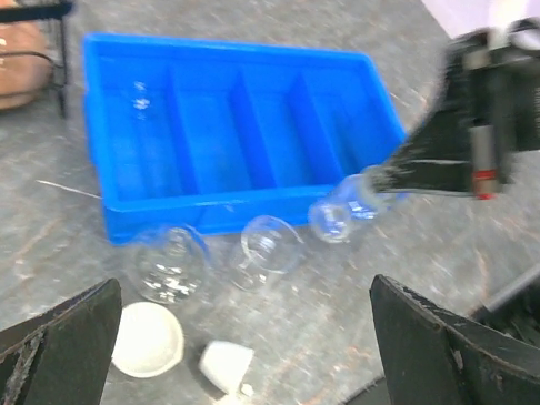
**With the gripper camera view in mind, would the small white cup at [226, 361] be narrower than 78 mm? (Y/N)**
Y

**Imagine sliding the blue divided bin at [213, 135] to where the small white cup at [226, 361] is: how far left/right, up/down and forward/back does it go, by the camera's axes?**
22 mm to the right; 228 mm down; 138 mm back

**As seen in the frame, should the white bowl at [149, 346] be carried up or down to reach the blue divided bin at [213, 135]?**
Up

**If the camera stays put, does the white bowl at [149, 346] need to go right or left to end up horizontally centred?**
Right

